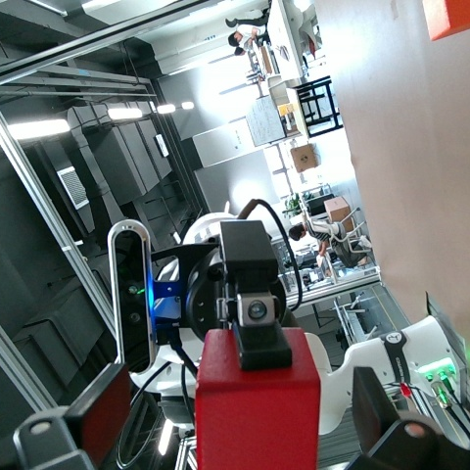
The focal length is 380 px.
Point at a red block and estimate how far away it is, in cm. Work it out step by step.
Pixel: (258, 416)
Edges: (196, 399), (319, 399)
Span in the image = 319 - 196 = 123 px
Real span ≈ 5.0 cm
Distance from the camera = focal length * real span / span in the image = 380 * 5.0 / 123 = 15.4 cm
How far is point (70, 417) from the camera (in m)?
0.112
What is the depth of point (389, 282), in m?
1.355
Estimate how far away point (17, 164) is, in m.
1.401
